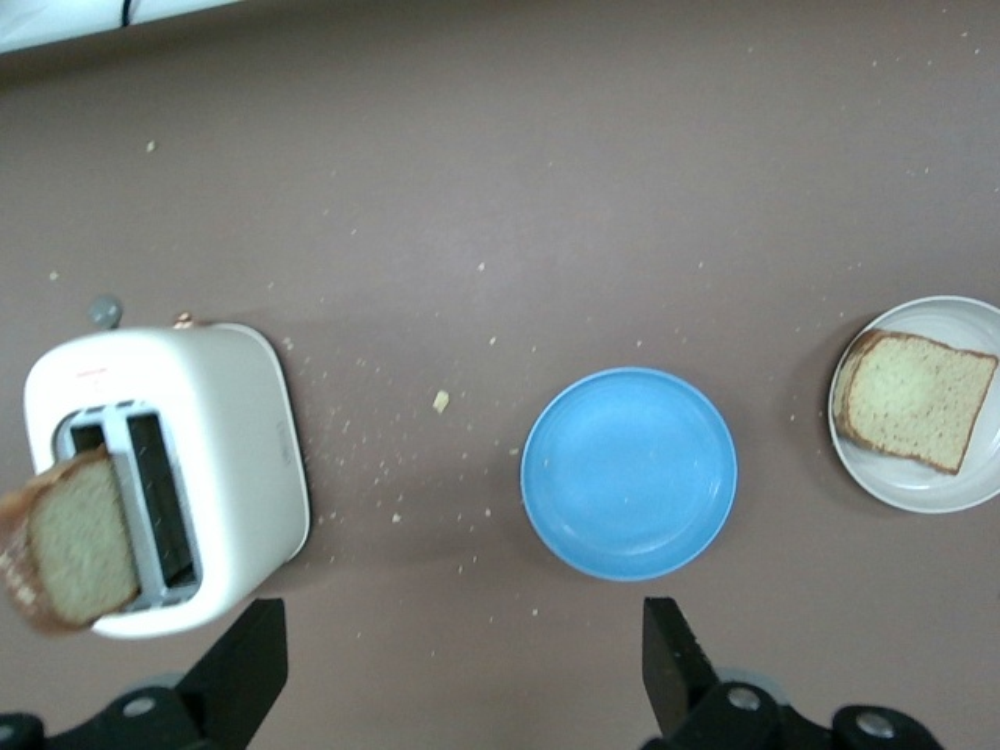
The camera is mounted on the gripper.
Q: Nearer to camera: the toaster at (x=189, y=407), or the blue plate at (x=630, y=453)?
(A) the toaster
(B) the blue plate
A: (A)
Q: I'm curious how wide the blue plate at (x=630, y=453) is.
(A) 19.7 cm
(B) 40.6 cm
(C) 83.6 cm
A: (A)
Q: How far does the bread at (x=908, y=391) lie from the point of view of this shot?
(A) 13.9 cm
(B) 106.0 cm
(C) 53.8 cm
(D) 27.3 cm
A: (C)
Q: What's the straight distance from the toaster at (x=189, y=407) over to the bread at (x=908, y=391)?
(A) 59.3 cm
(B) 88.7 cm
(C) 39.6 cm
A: (A)
